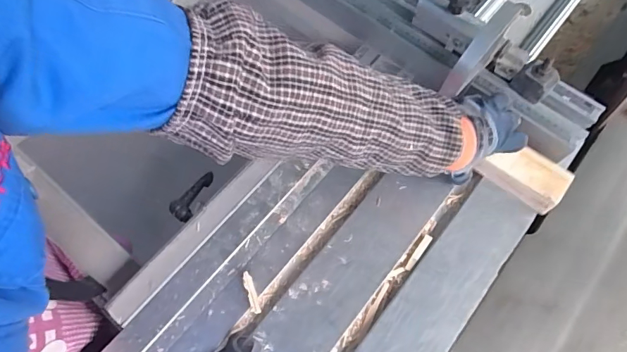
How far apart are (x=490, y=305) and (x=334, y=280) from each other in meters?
0.195

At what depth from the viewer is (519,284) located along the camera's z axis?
0.550 m

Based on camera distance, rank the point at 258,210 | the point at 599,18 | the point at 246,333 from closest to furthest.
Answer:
the point at 246,333 → the point at 258,210 → the point at 599,18

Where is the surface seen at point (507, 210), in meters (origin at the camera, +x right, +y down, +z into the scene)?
(0.265, 0.047, 0.592)

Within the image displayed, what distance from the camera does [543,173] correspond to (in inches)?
22.55

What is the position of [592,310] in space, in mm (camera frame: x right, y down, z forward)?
(346, 167, 537)

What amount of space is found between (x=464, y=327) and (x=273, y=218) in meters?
0.272

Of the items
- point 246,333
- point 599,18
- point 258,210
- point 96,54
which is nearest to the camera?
point 96,54

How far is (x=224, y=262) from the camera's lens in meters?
0.546

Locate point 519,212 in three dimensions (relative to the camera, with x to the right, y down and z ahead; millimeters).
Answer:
(280, 49, 590)

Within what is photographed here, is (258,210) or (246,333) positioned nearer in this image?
(246,333)

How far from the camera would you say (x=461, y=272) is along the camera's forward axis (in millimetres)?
547

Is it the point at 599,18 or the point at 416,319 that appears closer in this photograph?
the point at 416,319

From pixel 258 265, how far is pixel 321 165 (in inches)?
6.33

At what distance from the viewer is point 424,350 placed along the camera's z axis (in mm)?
513

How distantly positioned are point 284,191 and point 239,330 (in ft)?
0.610

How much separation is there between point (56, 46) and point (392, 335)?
17.83 inches

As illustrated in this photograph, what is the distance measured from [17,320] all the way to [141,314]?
0.295 meters

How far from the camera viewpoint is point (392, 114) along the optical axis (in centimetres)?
39.7

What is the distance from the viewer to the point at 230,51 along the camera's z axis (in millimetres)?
282

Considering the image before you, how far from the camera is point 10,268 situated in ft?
0.800

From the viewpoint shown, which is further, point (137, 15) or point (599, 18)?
point (599, 18)

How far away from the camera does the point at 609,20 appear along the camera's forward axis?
0.938 m
